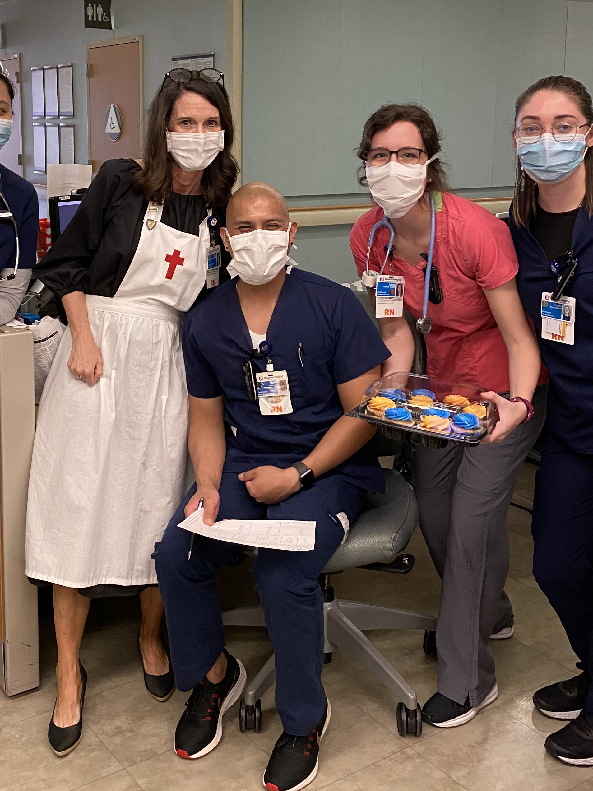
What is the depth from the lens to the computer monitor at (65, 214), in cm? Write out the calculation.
Opposite edges: (53, 196), (53, 242)
True span across the line of sight: about 14.9 cm
Apparent span = 242 - 196 = 46 px
Focal length: about 920 px
Depth = focal length * true span / apparent span = 920 * 14.9 / 46 = 298.0 cm
